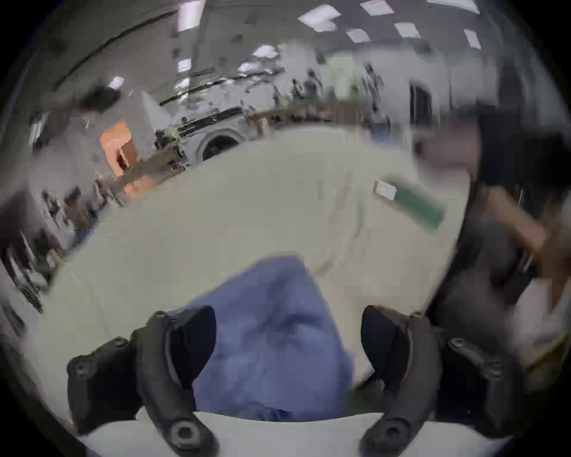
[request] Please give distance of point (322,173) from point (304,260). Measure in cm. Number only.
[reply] 34
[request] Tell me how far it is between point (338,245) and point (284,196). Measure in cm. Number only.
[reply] 20
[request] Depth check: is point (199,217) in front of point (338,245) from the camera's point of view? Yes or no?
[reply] No
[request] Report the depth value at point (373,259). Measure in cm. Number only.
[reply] 26
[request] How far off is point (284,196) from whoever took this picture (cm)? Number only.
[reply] 42
